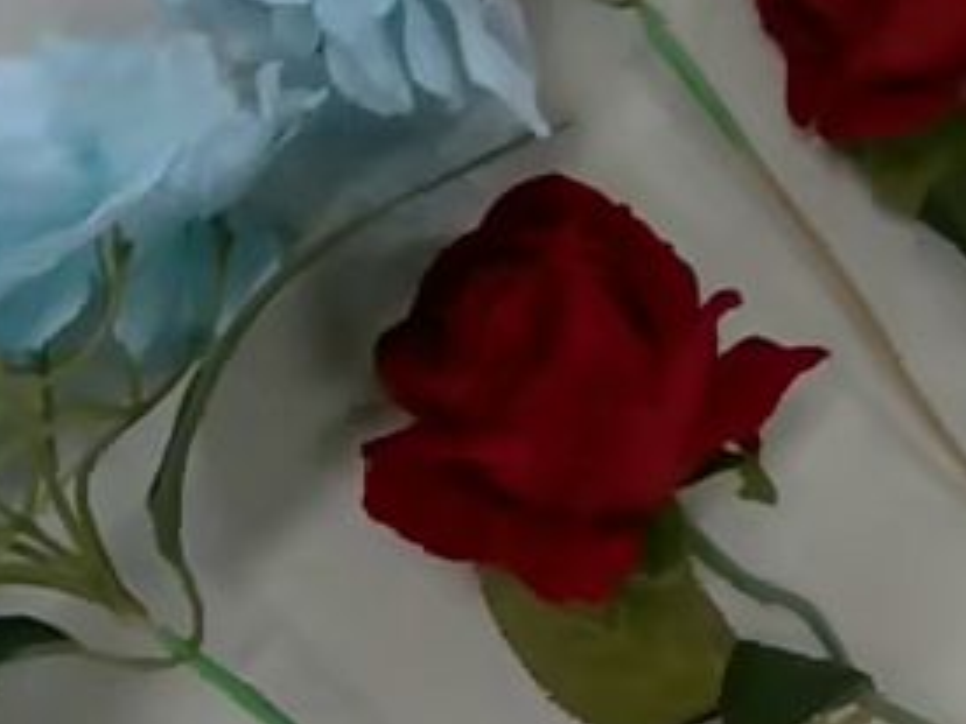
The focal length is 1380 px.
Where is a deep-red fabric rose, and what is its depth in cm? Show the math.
Location: (558, 375)
Endpoints: (448, 558), (671, 248)
Span in pixels = sqrt((671 - 448)**2 + (558 - 248)**2) = 382 px
Real span ~ 7.8 cm
Depth = focal length * real span / span in pixels = 1380 * 7.8 / 382 = 28.2 cm
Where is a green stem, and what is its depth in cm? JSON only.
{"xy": [208, 669], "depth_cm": 26.7}
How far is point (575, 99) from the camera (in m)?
0.330
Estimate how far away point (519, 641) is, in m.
0.322
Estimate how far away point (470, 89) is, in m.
0.322
